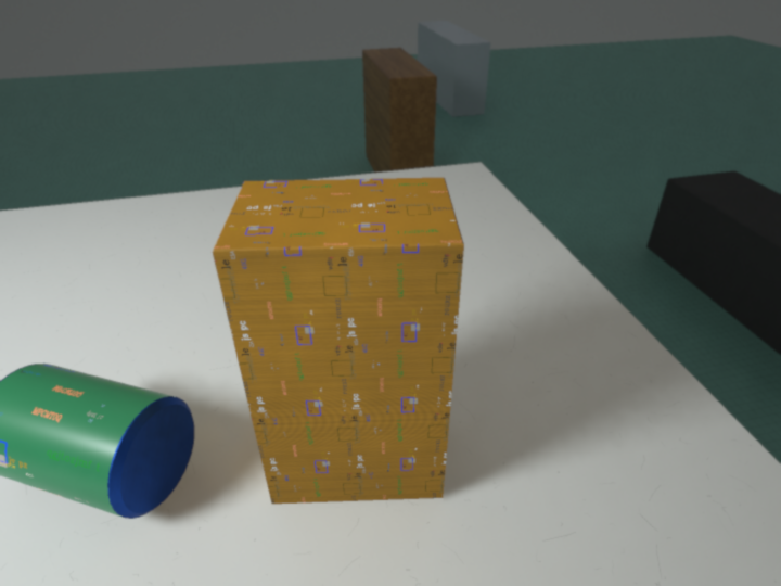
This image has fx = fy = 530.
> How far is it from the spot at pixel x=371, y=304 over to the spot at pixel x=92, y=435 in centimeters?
18
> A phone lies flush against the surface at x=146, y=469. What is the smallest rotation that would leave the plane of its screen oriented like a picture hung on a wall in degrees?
0
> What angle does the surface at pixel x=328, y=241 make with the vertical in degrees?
89
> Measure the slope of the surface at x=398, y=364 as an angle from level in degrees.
90
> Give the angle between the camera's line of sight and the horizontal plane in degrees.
36
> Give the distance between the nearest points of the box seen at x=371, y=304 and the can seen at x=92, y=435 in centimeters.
5
